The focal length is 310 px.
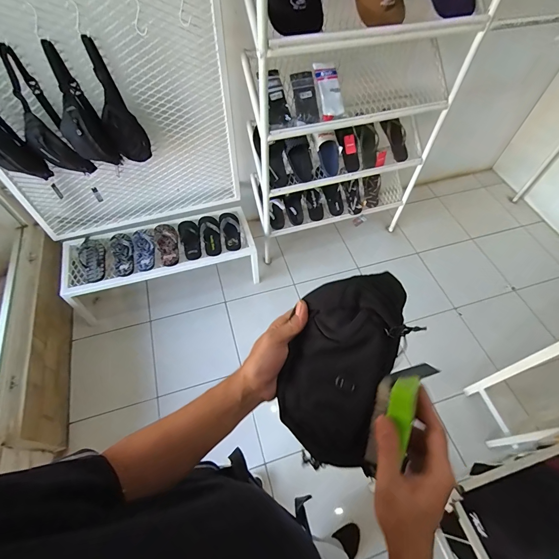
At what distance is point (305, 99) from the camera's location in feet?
3.972

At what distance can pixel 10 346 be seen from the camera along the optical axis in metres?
1.218

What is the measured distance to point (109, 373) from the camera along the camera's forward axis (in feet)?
4.912

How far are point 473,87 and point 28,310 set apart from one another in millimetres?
2504

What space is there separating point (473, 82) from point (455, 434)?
1859 millimetres

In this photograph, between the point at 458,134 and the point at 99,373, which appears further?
the point at 458,134

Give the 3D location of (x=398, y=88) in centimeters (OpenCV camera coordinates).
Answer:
(53.7, -86.2, 141.5)

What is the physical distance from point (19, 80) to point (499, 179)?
2.705 metres

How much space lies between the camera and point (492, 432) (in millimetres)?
1316

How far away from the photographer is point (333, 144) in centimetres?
145.9

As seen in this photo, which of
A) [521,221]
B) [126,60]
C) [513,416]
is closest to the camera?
[126,60]

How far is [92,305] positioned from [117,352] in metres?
0.282

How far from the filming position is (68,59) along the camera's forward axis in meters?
1.021

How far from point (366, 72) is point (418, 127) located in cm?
39.1

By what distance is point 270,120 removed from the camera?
3.774ft

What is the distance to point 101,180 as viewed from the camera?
138.1cm

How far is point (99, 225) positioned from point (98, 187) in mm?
214

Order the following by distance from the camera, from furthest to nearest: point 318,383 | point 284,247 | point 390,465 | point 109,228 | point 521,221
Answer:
point 521,221 → point 284,247 → point 109,228 → point 318,383 → point 390,465

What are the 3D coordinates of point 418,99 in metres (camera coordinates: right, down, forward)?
(0.637, -0.826, 1.440)

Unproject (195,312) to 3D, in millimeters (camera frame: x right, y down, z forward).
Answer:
(-450, 175, 1685)

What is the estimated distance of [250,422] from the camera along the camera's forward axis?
1376mm

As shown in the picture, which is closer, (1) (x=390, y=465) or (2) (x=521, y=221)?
(1) (x=390, y=465)

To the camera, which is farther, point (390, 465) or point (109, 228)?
point (109, 228)
